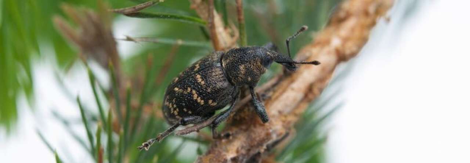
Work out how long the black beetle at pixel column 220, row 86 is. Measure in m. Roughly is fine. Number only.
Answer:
0.02
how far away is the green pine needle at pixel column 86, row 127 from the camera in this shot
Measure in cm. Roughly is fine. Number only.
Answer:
6
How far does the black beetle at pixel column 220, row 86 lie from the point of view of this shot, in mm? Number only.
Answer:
68
